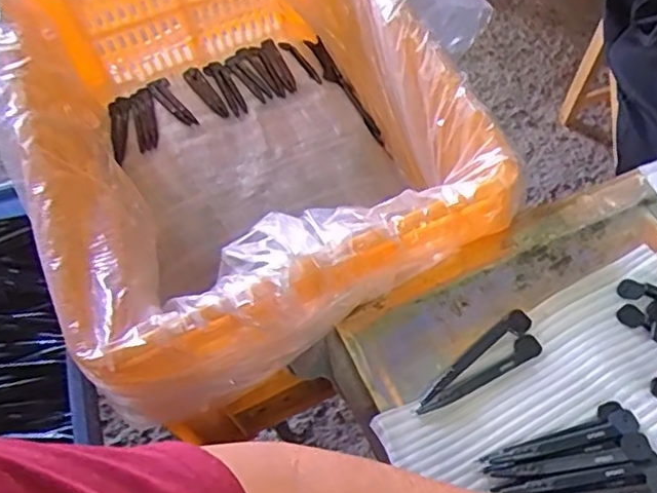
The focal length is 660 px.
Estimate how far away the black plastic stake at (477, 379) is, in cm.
44.5
